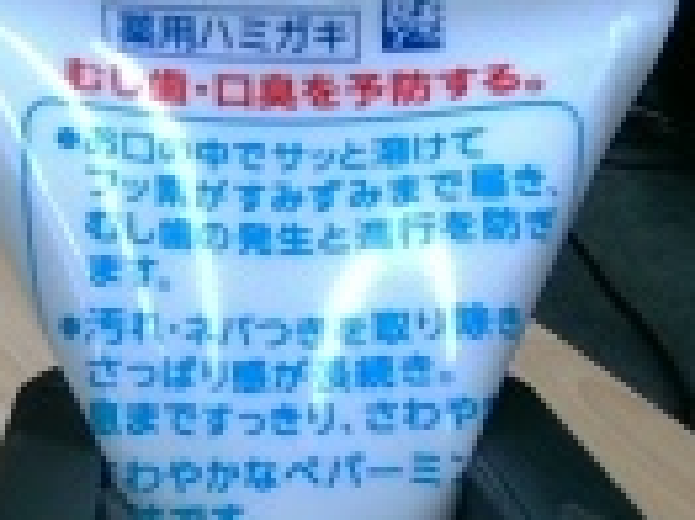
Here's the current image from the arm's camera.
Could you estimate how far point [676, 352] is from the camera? 1582 mm
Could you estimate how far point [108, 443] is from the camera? 82 mm
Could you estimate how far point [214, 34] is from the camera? 81 mm
